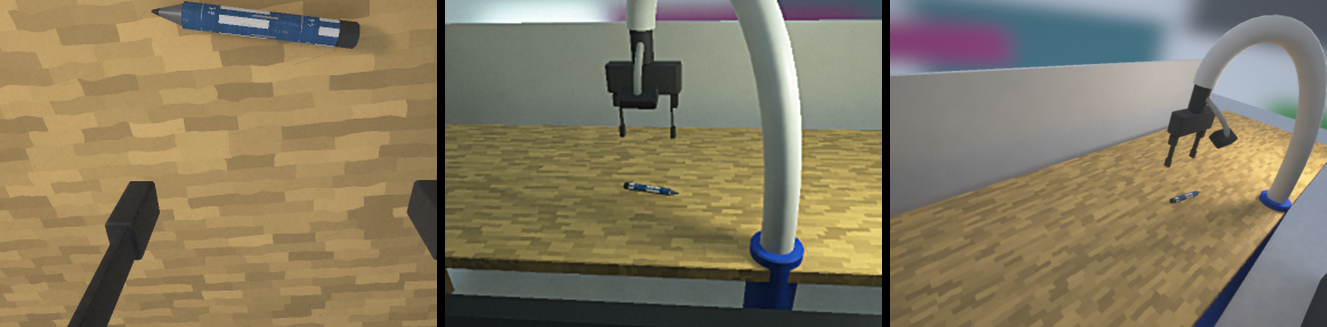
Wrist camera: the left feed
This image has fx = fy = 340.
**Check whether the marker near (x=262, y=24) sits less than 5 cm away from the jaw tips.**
No

